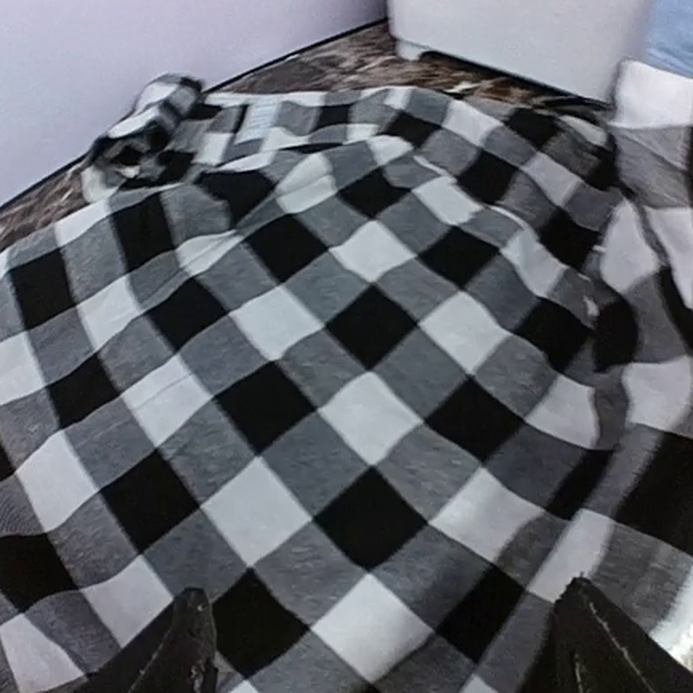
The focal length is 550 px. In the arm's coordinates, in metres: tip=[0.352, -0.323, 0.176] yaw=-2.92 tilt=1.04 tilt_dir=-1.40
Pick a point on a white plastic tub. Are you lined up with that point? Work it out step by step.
White plastic tub: at (546, 8)
Where the gripper would land if it went straight down: (359, 645)
Gap right in the picture ≈ 0.145 m
Gap up in the picture ≈ 0.418 m
Picture right, in the arm's axes = (cos(yaw), sin(yaw)) = (cos(-2.92), sin(-2.92)) = (-0.976, -0.220)
Picture up, in the arm's axes = (-sin(yaw), cos(yaw)) = (0.220, -0.976)
Move = gap right × picture right + gap up × picture up = 0.145 × (-0.976, -0.220) + 0.418 × (0.220, -0.976) = (-0.050, -0.440) m
New position = tip + move = (0.352, -0.323) + (-0.050, -0.440) = (0.302, -0.763) m
Distance to move = √((-0.050)² + (-0.440)²) = 0.443 m
Lined up (within 0.02 m)? 0.443 ≥ 0.02, so no
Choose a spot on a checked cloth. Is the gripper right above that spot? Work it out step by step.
Checked cloth: at (376, 364)
Where the gripper would land if it went straight down: (359, 645)
Gap right in the picture ≈ 0.009 m
Gap up in the picture ≈ 0.146 m
Picture right, in the arm's axes = (cos(yaw), sin(yaw)) = (cos(-2.92), sin(-2.92)) = (-0.976, -0.220)
Picture up, in the arm's axes = (-sin(yaw), cos(yaw)) = (0.220, -0.976)
Move = gap right × picture right + gap up × picture up = 0.009 × (-0.976, -0.220) + 0.146 × (0.220, -0.976) = (0.023, -0.144) m
New position = tip + move = (0.352, -0.323) + (0.023, -0.144) = (0.375, -0.467) m
Distance to move = √(0.023² + (-0.144)²) = 0.146 m
Lined up (within 0.02 m)? 0.146 ≥ 0.02, so no
